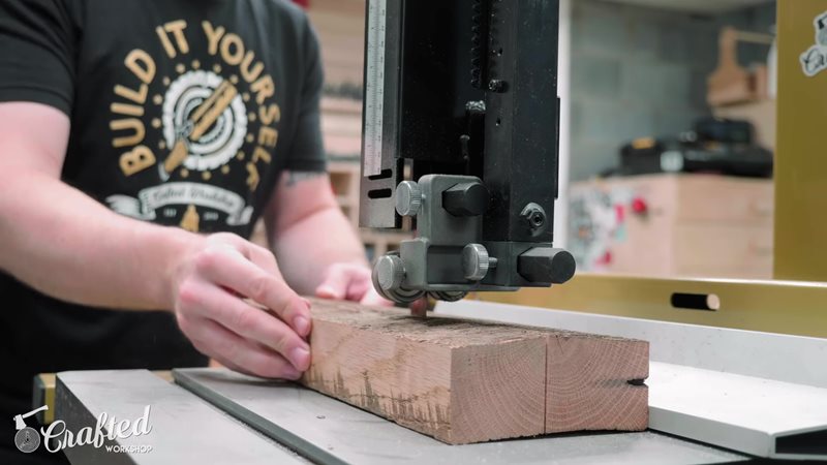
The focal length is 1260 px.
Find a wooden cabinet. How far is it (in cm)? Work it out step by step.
Pixel: (674, 226)
Endpoints: (571, 222), (771, 228)
Span in pixels = √((771 - 571)² + (228 - 222)²) = 200 px
Physical span ≈ 60.0 cm
Distance = focal length · physical span / span in pixels = 1260 · 60.0 / 200 = 378.0 cm
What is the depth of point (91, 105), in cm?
176.2
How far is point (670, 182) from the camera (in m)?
3.693
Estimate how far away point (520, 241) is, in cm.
125.7
